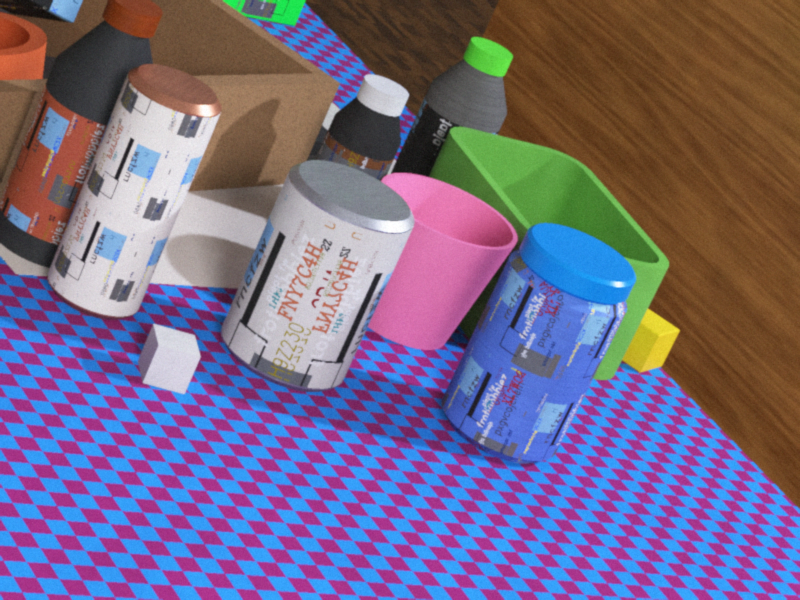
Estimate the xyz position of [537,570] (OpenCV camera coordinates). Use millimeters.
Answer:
(72, 141, 1400)

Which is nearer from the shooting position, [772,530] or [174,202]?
[174,202]

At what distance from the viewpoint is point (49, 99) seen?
1457 mm

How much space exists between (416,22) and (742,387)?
141.91 inches

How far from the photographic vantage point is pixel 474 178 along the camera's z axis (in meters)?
1.666

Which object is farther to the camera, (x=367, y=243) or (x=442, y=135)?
(x=442, y=135)

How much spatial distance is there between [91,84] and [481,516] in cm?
31.2

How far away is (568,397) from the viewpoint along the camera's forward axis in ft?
4.889

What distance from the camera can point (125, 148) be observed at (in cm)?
141.2

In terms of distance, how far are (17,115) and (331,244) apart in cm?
20.2

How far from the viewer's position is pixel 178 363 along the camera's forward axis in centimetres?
140.5

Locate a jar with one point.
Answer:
[538,344]

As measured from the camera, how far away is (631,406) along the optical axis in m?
1.649

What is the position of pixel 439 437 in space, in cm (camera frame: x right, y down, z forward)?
(2.2, 7.7, 149.6)

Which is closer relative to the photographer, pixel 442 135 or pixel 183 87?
pixel 183 87

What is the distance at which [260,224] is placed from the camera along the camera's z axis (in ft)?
5.459

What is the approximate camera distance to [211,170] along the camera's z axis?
1670 mm

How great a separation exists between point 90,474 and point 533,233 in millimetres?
313
